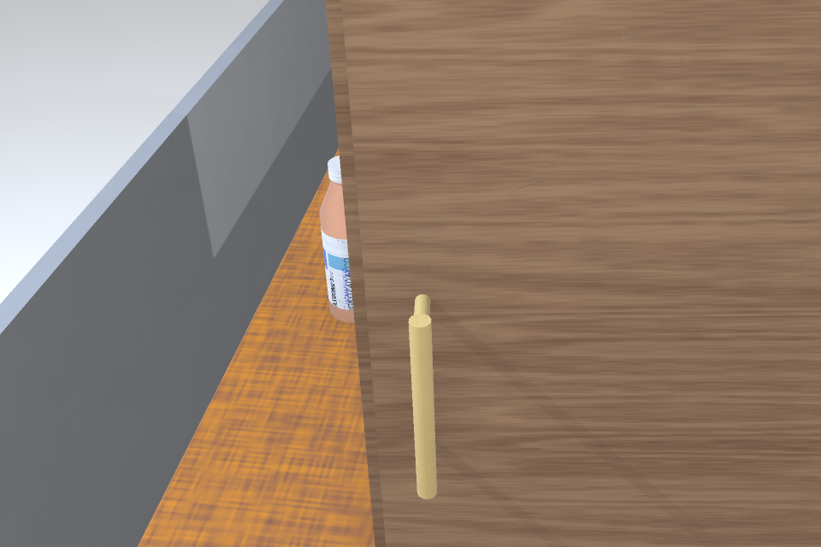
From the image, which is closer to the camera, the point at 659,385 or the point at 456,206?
the point at 456,206

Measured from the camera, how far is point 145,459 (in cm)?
93.8

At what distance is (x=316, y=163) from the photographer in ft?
4.945

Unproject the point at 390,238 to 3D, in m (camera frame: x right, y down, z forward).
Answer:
(-0.010, -0.017, 0.458)

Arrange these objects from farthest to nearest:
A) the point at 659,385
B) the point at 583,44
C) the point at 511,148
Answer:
the point at 659,385 → the point at 511,148 → the point at 583,44

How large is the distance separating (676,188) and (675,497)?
207mm

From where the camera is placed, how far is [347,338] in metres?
0.880

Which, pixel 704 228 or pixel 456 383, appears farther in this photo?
pixel 456 383

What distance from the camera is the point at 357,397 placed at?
2.661ft

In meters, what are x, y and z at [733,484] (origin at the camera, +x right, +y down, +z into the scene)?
(0.185, 0.121, 0.542)

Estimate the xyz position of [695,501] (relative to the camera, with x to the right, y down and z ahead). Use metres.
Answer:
(0.166, 0.133, 0.551)

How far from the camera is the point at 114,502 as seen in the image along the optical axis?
0.876m

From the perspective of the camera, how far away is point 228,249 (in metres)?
1.135

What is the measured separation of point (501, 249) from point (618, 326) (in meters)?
0.077

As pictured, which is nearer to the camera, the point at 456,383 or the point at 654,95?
the point at 654,95

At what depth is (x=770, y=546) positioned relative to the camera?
570 mm

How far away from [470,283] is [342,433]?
0.339 m

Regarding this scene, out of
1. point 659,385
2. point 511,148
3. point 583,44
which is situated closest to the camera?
point 583,44

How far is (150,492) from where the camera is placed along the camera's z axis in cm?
95.3

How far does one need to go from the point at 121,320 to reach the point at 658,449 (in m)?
0.530

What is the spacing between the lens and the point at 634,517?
0.561 meters

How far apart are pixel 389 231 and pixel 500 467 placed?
0.169 metres

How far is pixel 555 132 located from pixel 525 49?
41mm
